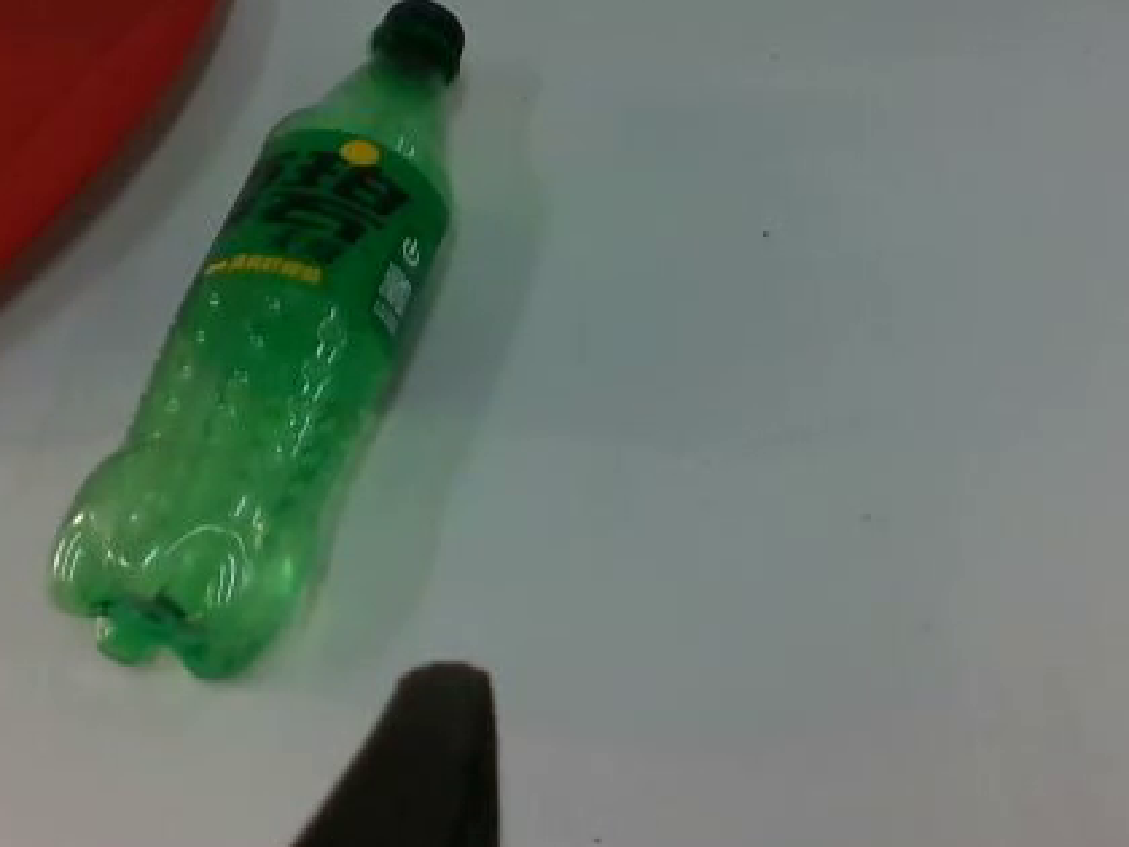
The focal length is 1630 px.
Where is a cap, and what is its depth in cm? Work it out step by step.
Position in the image: (417, 30)
Edges: (385, 18), (459, 50)
Size in the image = √((459 − 385)² + (50 − 18)²) = 81 px
True size ≈ 2.7 cm
Depth = focal length × true size / size in the image = 1630 × 2.7 / 81 = 54.3 cm
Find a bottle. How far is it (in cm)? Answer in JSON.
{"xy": [197, 536], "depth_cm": 40.6}
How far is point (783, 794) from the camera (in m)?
0.41
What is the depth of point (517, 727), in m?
0.42
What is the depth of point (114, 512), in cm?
41.0
